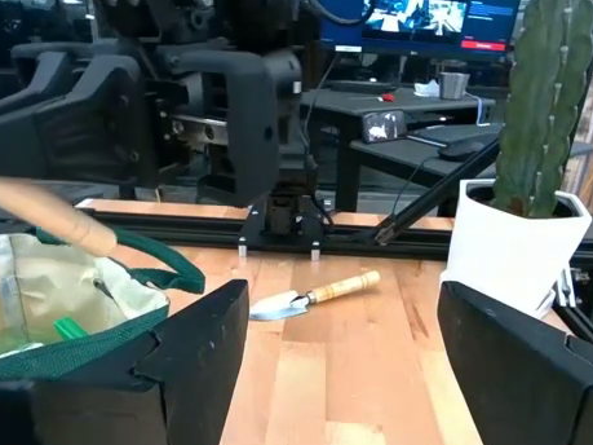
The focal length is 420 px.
**depth from camera for pixel [154, 86]
Give it in cm. Just the number.**
18.8

**Range to pixel [314, 299], in cm? Just the number.**
51.1

**quick check: pixel [172, 153] or pixel [218, 406] closer to cam?**
pixel [218, 406]

**Which is the far one, pixel [411, 35] or pixel [522, 406]?**
pixel [411, 35]

**What's the distance from my viewpoint to pixel [277, 228], in cm? Just the number.**
64.1

**How far apart are pixel [218, 406] and pixel [522, 406] in real space, point to point, in cm? Just the number.**
5.6

**Between pixel [172, 153] and pixel [314, 299], what's the distance, in cm? Just the number.**
34.8

